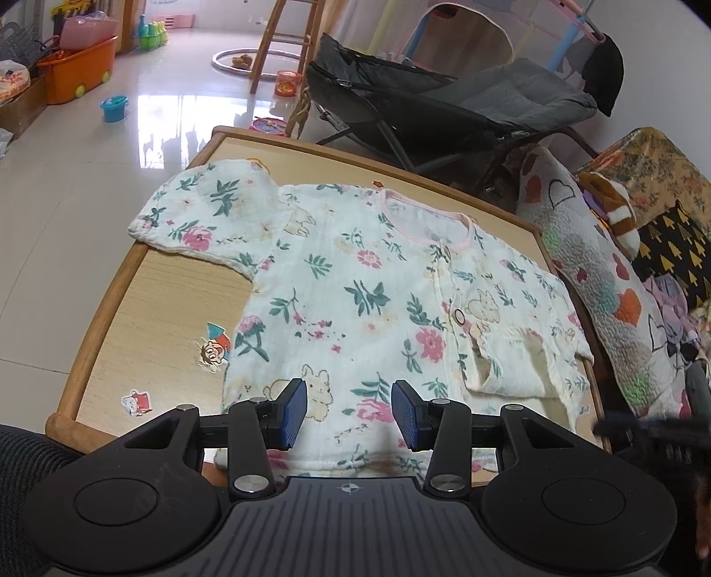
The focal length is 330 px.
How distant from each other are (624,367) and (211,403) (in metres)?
0.972

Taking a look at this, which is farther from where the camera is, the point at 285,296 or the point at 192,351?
the point at 285,296

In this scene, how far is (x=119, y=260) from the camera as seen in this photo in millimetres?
724

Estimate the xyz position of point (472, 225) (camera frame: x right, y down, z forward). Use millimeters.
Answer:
(151, -103, 386)

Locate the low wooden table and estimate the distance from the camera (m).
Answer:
(169, 302), 0.217 m

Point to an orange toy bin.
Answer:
(80, 71)

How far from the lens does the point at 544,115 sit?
687mm

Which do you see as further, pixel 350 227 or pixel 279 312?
pixel 350 227

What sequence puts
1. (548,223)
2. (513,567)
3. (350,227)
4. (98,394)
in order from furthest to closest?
(548,223) → (350,227) → (98,394) → (513,567)

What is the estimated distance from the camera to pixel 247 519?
0.158 ft

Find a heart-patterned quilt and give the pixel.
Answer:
(600, 275)

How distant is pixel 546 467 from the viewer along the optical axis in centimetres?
5.8

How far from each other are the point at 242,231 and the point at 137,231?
3.58 inches

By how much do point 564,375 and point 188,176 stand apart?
42.7 cm

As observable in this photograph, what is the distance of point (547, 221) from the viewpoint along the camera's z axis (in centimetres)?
97.3

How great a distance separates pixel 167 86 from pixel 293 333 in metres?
2.015

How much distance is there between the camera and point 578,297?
91.9cm

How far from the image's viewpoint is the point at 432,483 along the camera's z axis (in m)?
0.060

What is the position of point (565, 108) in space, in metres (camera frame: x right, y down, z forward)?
(0.589, -0.551, 0.652)

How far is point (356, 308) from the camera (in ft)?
0.858

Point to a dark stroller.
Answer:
(445,102)
